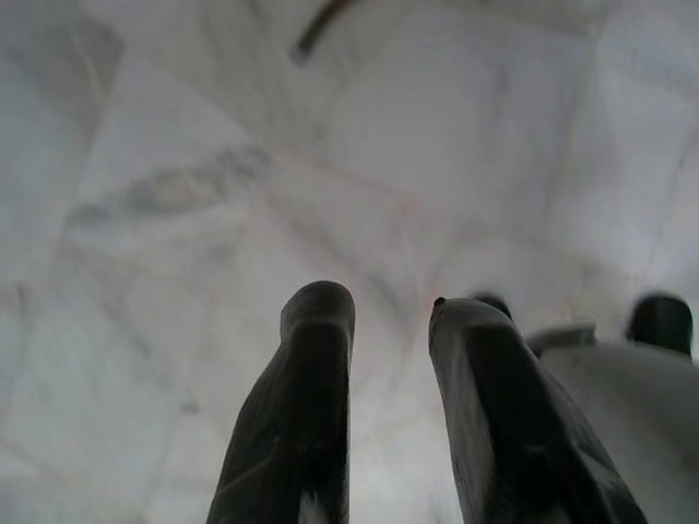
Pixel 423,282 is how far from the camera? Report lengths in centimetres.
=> 66.8 cm
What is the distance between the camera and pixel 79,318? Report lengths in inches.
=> 32.5 in
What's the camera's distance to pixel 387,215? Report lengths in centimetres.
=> 67.7 cm
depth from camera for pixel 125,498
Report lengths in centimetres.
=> 80.1 cm
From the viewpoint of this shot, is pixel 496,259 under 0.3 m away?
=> no
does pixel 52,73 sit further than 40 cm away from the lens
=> yes
